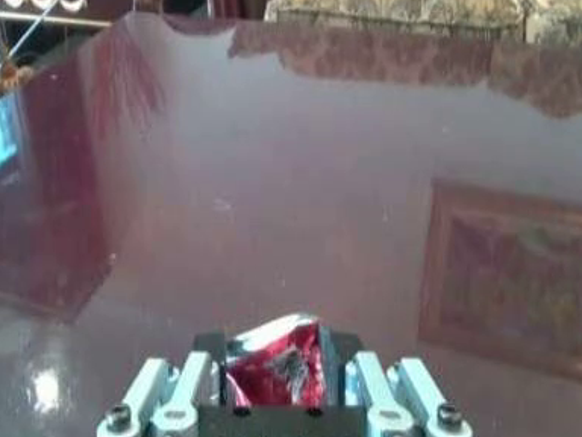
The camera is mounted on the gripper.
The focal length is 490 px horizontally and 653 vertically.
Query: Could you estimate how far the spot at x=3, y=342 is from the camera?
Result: 27.5 cm
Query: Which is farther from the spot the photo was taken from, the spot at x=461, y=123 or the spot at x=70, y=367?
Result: the spot at x=461, y=123
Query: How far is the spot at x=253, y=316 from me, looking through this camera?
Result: 29.3 cm
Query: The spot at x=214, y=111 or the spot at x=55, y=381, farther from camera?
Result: the spot at x=214, y=111
